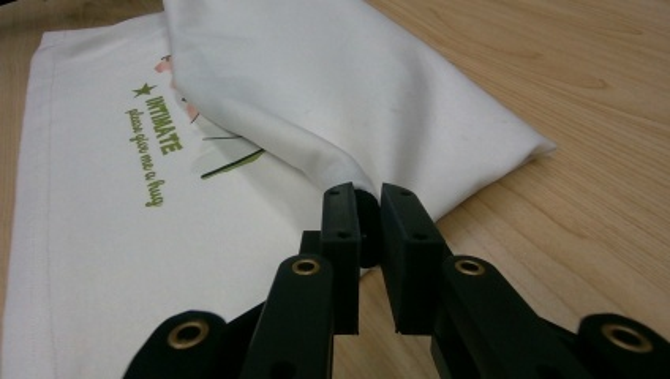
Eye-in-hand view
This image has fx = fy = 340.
Operator: Give an estimate of the distance between the spot at 438,259 and the spot at 234,166. Measure in centimetres. Return JSON.
Robot: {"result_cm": 13.3}
Operator: Find the difference in distance from the camera, the spot at 231,185 versus the spot at 438,259. Measure in centimetres. Return JSON.
Robot: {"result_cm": 9.9}
Operator: Can you tell me whether the spot at 312,49 or the spot at 558,217 is closer to the camera? Return JSON.
Robot: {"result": "spot at 558,217"}
